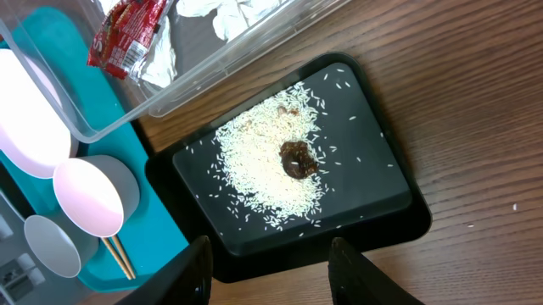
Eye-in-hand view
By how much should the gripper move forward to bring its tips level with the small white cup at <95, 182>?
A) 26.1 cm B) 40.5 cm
A)
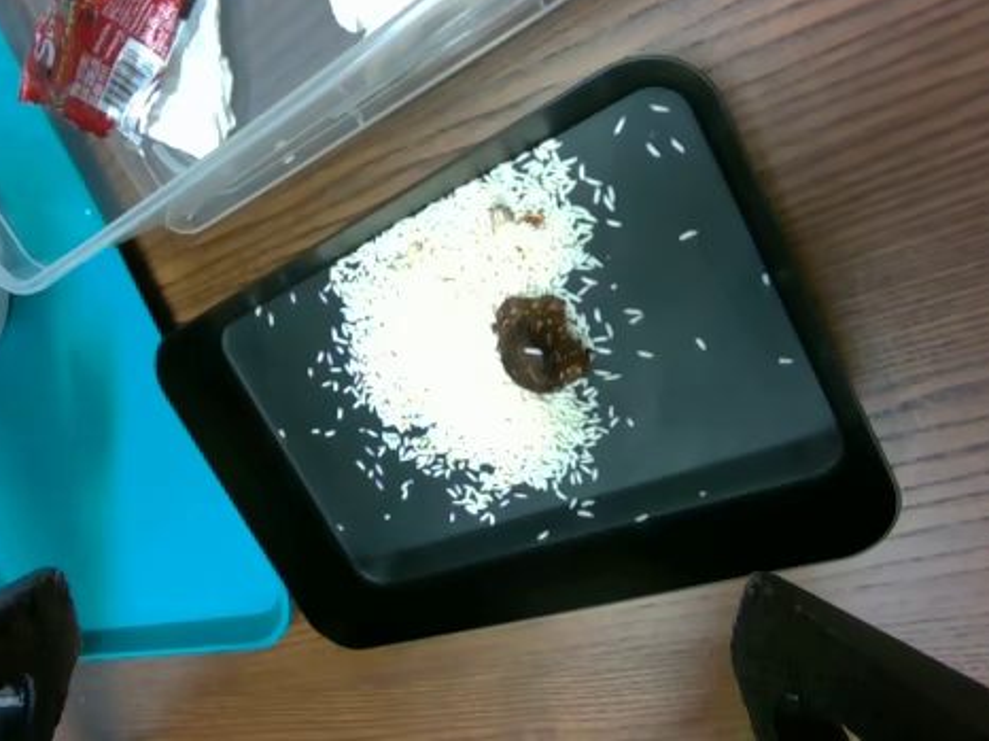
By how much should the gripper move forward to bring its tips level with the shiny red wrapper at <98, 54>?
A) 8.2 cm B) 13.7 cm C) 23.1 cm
C)
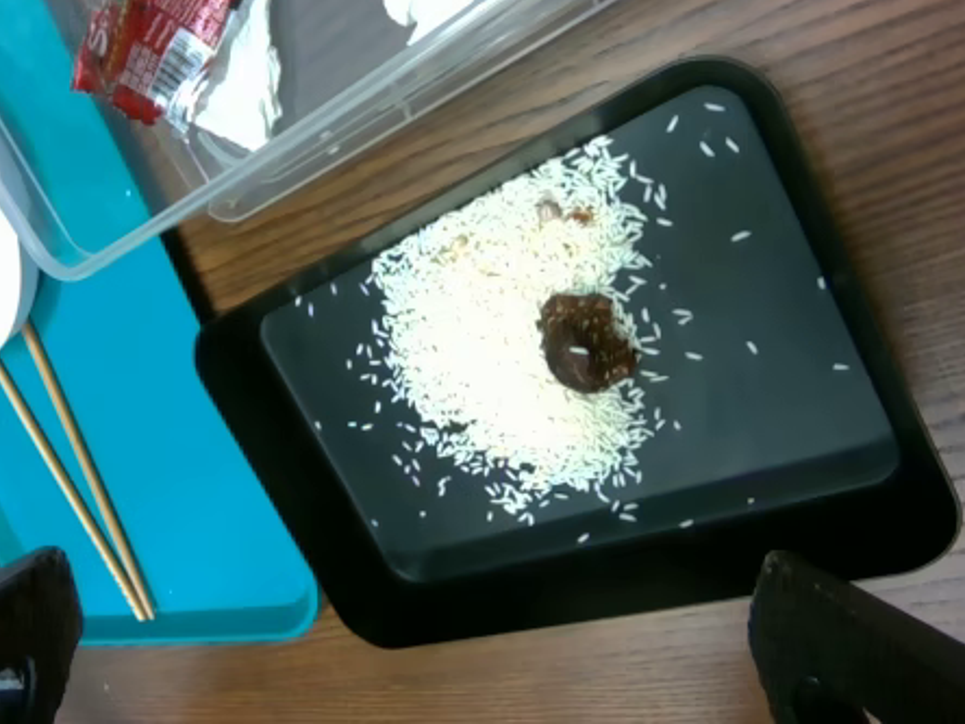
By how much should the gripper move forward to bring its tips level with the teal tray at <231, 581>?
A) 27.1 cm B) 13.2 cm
A)
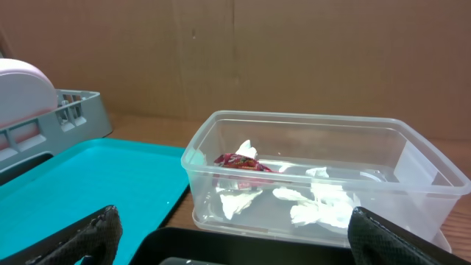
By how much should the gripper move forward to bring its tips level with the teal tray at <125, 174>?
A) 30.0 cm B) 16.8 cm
A)
